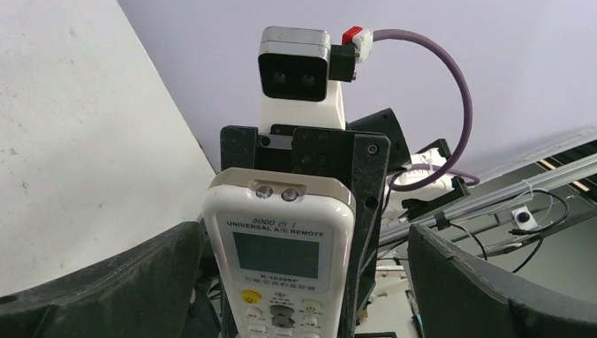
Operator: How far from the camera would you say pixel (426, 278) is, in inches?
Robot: Its depth is about 4.7 in.
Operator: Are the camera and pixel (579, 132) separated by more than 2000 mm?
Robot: nope
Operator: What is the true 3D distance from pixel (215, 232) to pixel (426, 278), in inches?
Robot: Looks like 2.8 in.
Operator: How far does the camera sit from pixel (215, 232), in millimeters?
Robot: Roughly 129 mm from the viewpoint.
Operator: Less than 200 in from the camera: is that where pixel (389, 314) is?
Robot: yep
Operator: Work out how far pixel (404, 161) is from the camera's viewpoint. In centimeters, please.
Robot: 31.2 cm or so.
